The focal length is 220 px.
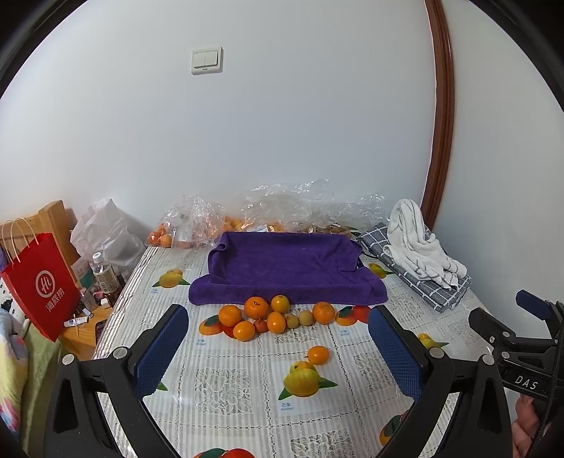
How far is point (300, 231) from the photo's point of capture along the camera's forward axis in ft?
1.922

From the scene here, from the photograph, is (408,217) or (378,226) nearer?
(408,217)

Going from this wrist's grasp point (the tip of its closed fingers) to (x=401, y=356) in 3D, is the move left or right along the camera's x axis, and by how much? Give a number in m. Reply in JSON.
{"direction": "right", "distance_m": 0.052}

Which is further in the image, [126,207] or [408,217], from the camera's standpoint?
[126,207]

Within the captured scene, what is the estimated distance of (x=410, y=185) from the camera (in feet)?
2.183

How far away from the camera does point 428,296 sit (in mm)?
391

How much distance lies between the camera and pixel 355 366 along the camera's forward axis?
0.929 feet

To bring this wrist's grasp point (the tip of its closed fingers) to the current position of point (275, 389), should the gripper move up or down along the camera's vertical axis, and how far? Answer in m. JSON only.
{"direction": "down", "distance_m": 0.168}

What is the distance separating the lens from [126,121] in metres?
0.465

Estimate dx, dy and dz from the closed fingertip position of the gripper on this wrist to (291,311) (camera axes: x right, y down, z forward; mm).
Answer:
(25, 90, 256)

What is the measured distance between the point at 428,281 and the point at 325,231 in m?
0.314

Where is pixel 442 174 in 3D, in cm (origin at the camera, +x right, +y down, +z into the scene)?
(60.0, -25.2, 59.1)

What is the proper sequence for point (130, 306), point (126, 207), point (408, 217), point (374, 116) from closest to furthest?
point (130, 306) < point (408, 217) < point (374, 116) < point (126, 207)

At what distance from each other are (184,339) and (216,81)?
24.74 inches

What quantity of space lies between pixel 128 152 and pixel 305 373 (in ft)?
2.447

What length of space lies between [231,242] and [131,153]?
17.43 inches

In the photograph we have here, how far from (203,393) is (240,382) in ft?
0.185

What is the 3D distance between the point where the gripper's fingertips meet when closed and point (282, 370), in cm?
21.5

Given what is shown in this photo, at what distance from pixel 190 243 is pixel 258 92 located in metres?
0.452

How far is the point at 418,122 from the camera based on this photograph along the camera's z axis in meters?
0.546

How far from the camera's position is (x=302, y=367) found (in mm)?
285

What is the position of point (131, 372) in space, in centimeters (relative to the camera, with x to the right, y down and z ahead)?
(-5.4, 4.7, 5.5)

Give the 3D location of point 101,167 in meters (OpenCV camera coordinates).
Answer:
(-0.605, -0.261, 0.522)

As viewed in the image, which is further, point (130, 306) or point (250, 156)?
point (250, 156)

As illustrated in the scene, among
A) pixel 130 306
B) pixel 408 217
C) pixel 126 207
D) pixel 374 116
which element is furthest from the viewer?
pixel 126 207

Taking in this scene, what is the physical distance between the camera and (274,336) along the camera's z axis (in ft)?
1.113

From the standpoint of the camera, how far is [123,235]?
1.748 ft
